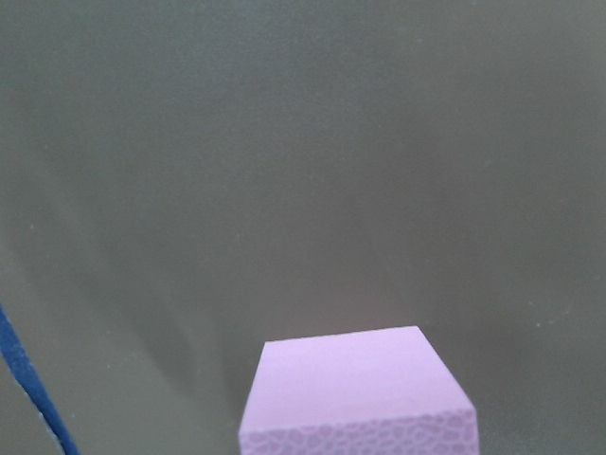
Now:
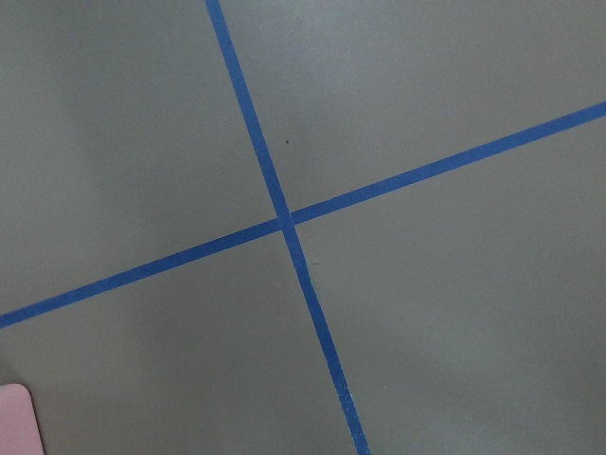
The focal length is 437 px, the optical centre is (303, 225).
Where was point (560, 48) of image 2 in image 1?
out of view
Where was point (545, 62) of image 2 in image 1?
out of view
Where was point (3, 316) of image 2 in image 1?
out of view
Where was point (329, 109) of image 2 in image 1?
out of view
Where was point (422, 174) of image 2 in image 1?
out of view
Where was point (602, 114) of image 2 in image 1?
out of view
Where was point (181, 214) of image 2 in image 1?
out of view
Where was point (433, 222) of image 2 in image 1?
out of view
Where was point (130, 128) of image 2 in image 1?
out of view
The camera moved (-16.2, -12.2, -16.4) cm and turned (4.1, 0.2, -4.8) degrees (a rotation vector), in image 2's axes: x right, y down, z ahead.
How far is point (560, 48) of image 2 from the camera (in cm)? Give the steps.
Same point in image 1: out of view, so can't triangulate
Depth by eye ≈ 32.3 cm
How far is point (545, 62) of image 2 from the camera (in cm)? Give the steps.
Same point in image 1: out of view, so can't triangulate
Depth by eye ≈ 32.4 cm
